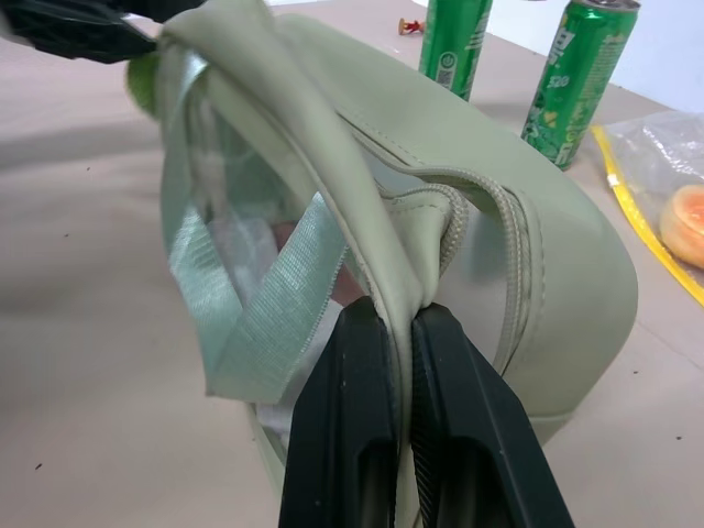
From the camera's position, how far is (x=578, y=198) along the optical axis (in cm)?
10.4

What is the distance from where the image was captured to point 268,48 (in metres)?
0.127

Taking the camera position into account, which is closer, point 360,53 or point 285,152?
point 285,152

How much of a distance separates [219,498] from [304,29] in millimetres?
202

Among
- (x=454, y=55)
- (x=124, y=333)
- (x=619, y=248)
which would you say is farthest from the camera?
(x=454, y=55)

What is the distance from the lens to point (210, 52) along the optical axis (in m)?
0.145

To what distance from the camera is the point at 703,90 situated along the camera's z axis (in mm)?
493

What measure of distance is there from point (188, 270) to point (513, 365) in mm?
159

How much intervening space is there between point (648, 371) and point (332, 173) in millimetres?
257

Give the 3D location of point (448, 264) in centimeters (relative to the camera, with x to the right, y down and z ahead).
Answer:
(2.1, 0.0, 8.8)

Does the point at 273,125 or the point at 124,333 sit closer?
the point at 273,125

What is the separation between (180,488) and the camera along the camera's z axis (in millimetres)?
196

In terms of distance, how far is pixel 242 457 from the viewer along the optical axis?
0.208 metres

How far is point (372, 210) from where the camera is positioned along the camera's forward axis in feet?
0.293

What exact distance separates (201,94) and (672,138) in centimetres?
41.3

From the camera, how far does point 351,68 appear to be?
15.1 cm

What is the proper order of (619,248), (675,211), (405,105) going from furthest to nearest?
(675,211) > (405,105) > (619,248)

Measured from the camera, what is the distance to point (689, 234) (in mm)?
308

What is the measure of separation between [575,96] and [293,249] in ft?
1.205

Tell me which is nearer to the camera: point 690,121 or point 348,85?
point 348,85

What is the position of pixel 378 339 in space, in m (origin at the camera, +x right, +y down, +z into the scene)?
(0.005, 0.013, 0.073)

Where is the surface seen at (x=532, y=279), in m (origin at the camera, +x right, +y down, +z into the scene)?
(0.039, 0.004, 0.089)

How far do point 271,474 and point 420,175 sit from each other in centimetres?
16.1
